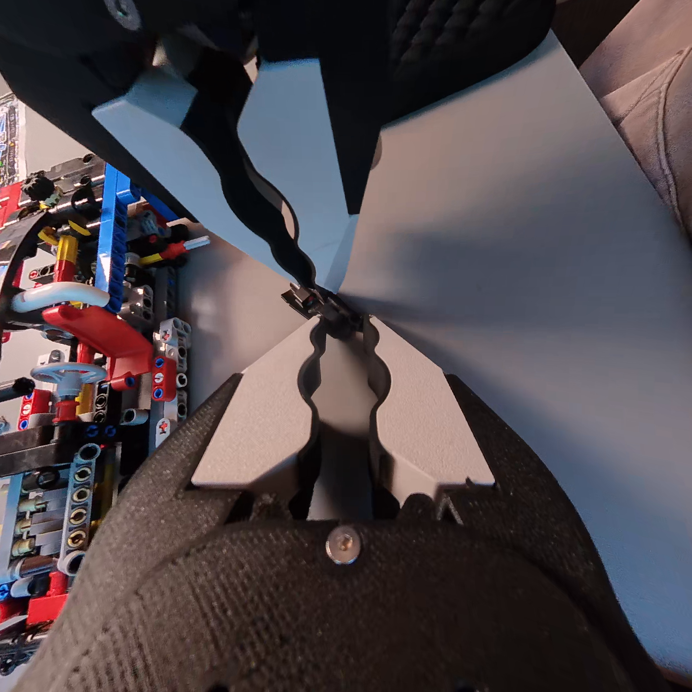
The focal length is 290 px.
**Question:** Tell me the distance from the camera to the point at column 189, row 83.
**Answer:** 0.08 m.

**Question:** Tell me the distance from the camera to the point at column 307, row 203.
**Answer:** 0.09 m.

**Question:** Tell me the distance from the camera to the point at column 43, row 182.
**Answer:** 0.15 m.

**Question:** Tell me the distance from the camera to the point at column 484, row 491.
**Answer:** 0.06 m.

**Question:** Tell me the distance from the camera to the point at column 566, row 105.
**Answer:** 0.17 m.

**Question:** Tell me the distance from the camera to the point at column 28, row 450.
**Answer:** 0.11 m.

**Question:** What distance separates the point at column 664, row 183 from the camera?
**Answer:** 0.14 m.

